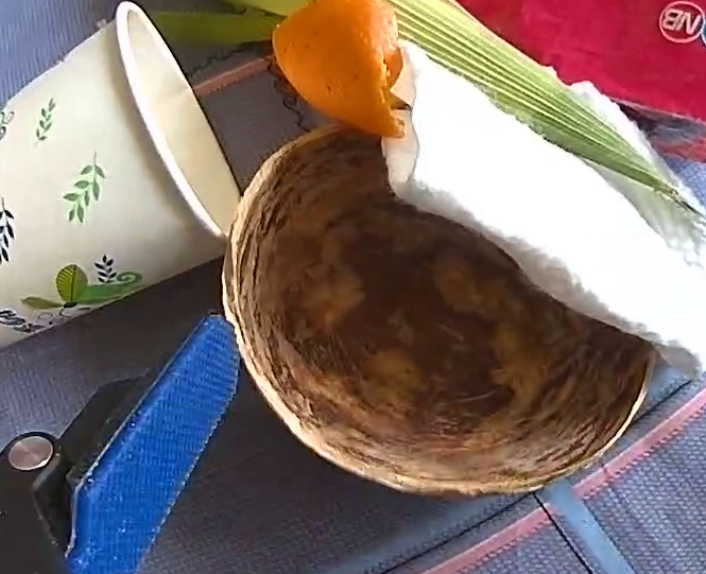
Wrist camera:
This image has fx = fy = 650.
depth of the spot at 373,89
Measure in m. 0.134
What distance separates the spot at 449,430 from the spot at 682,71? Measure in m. 0.114
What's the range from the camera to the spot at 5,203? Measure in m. 0.137
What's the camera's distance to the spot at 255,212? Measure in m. 0.142
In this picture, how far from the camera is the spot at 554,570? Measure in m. 0.154
